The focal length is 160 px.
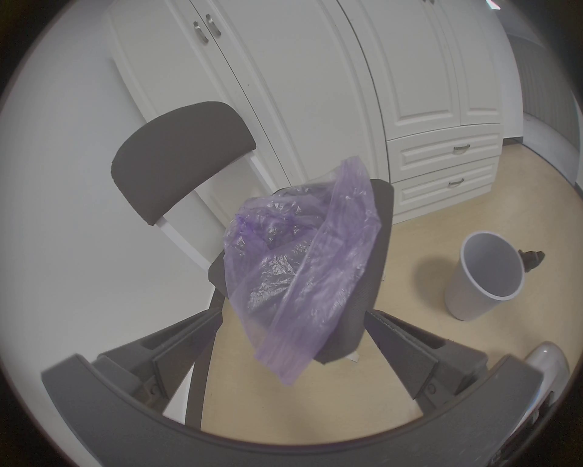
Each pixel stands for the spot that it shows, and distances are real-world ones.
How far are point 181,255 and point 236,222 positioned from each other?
56.7 centimetres

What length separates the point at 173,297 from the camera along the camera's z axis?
1.923 feet

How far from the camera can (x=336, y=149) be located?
51.1cm

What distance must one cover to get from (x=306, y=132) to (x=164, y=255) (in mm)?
789

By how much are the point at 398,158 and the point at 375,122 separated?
0.572 feet

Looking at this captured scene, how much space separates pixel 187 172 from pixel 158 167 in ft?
0.22

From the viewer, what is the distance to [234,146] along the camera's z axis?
1.299ft

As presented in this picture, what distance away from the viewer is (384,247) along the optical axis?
22.1 centimetres

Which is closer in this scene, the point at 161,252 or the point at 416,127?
the point at 416,127

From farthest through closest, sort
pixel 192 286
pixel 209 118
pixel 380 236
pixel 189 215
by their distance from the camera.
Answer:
1. pixel 189 215
2. pixel 192 286
3. pixel 209 118
4. pixel 380 236

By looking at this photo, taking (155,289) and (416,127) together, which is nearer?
(416,127)

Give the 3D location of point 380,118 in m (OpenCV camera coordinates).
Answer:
(0.305, -0.398, 0.418)

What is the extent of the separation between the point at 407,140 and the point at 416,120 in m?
0.09

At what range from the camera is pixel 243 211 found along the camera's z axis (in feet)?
1.17

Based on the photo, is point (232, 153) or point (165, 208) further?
point (232, 153)

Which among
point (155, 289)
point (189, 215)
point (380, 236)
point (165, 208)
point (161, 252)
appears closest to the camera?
point (380, 236)

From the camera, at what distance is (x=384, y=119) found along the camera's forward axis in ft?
1.38

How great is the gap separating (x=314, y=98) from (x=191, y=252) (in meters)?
0.57

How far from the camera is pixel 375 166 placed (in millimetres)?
542

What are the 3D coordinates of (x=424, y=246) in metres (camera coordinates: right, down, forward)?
(0.609, 0.054, 0.587)

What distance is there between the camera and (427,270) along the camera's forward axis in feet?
1.69

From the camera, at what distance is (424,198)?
2.024 ft

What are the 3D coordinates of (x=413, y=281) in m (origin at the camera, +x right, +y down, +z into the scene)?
(0.485, 0.190, 0.515)
